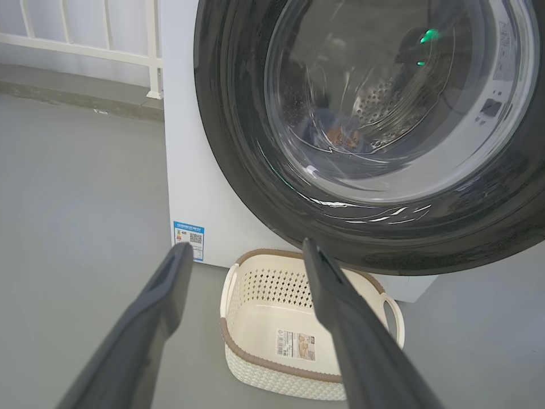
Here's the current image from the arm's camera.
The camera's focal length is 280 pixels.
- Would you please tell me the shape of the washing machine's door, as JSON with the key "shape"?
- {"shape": "round"}
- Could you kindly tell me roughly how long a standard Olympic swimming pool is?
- A standard Olympic swimming pool is 50 metres long.
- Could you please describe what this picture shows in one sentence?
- A two-fingered gripper is held above a cream basket on a grey floor, in front of a white washing machine with a round, dark-rimmed door.
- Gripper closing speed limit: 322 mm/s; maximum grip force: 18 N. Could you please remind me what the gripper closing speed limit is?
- The gripper closing speed limit is 322 mm/s.
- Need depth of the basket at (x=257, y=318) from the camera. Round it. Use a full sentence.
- In camera coordinates, the basket at (x=257, y=318) has a depth of 57 cm.
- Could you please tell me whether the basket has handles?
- Yes, the basket has handles.
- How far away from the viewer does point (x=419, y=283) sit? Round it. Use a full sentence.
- Point (x=419, y=283) sits 61 cm from the camera.
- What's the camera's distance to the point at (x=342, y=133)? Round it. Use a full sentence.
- The point at (x=342, y=133) appears at a camera distance of 45 cm.
